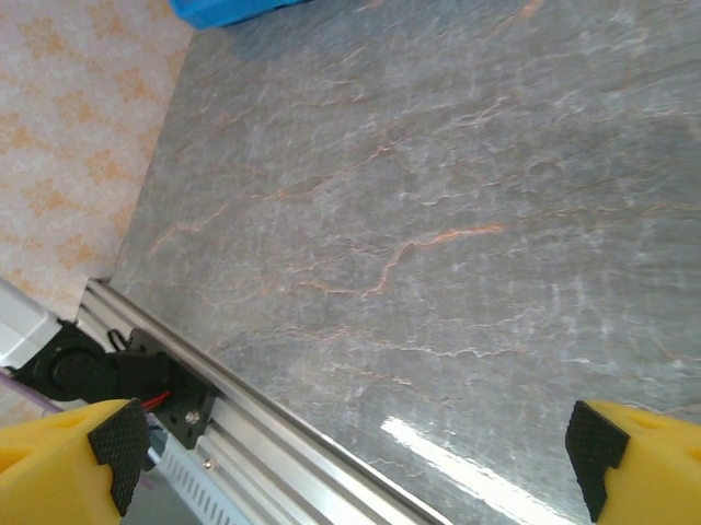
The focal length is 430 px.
The surface at x=60, y=487 and the surface at x=613, y=264 are 26.5 centimeters apart.
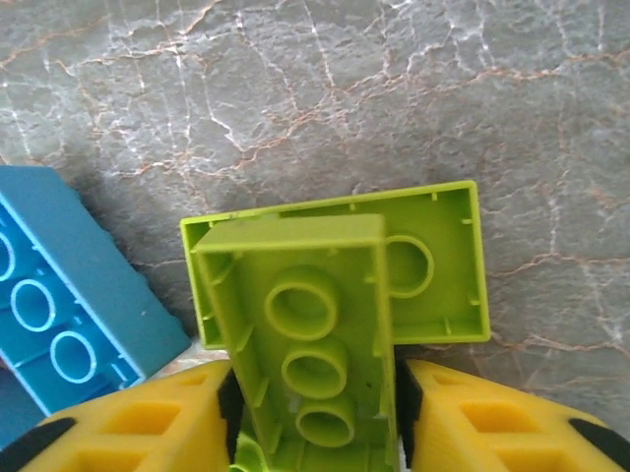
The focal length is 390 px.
The surface at x=192, y=202 and the surface at x=589, y=18 are 9.7 centimeters apart.
